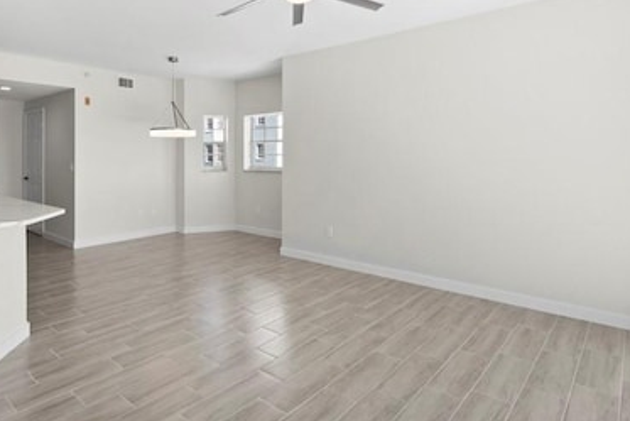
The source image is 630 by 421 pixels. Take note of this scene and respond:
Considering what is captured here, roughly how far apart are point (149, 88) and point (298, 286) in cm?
435

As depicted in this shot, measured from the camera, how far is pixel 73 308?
130 inches

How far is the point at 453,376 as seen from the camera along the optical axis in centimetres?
274

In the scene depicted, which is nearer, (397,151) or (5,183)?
(397,151)

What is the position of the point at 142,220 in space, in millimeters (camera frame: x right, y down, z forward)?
(-2981, 163, 6460)

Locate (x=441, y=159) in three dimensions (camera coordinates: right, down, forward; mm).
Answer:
(1224, -548, 4293)

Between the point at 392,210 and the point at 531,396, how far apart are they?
234 cm

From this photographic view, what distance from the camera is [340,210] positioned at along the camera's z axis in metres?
5.05

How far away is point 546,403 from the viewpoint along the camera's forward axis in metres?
2.54

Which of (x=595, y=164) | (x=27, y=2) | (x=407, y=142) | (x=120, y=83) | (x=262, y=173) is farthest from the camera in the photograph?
(x=262, y=173)

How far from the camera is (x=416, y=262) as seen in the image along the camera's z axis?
181 inches

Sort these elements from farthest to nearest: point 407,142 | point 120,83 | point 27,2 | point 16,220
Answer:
1. point 120,83
2. point 407,142
3. point 27,2
4. point 16,220

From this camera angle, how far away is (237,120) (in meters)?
7.08

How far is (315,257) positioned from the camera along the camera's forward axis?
533cm

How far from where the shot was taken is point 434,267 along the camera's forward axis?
4478mm

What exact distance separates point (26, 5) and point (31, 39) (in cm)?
116

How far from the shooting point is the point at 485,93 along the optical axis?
157 inches

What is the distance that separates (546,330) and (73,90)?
6178mm

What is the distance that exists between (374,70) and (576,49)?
5.88 ft

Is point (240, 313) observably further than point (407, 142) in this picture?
No

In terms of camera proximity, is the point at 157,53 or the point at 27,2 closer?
the point at 27,2

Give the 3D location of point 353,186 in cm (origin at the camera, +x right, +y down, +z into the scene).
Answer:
(41, -31, 491)

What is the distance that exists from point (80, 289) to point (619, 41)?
5162mm
